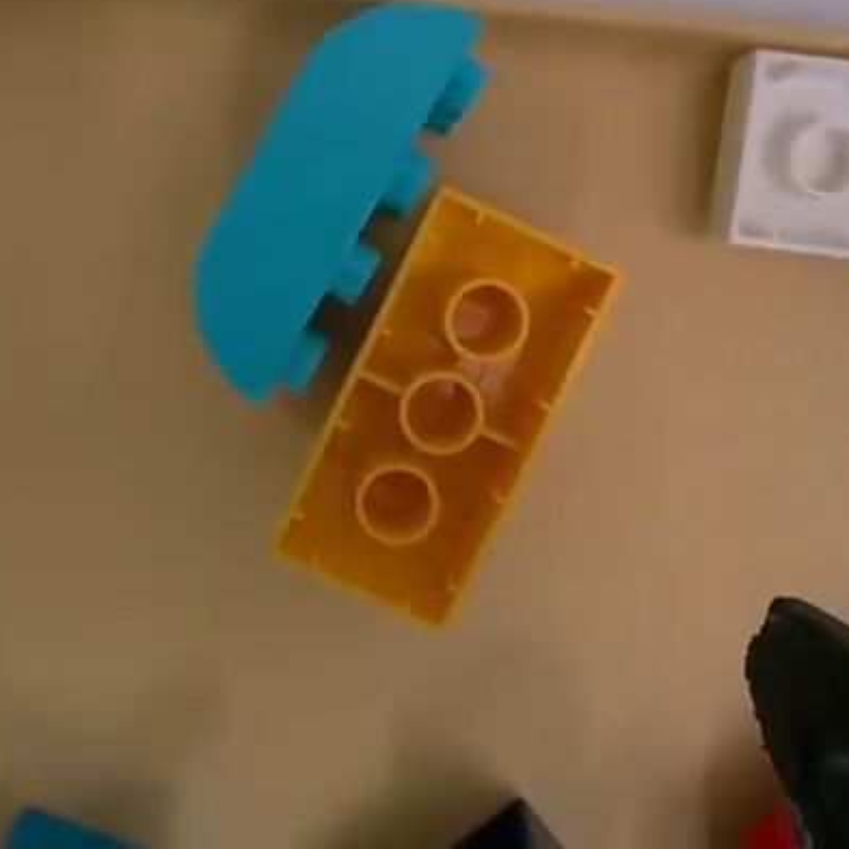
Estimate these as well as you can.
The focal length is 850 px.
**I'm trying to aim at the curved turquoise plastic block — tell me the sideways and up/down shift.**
0.5 centimetres left, then 3.6 centimetres up

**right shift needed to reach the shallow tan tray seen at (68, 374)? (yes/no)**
No

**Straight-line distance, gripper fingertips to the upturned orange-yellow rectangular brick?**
5.1 centimetres

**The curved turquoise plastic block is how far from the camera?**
12.4 centimetres

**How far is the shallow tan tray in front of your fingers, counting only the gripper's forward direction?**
6.9 centimetres

